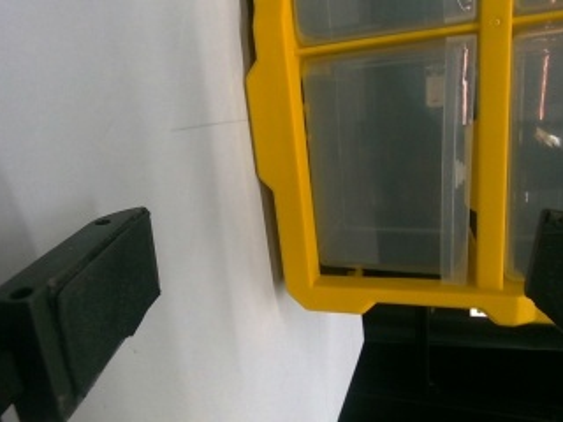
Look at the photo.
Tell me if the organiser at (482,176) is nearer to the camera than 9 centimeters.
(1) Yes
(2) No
(2) No

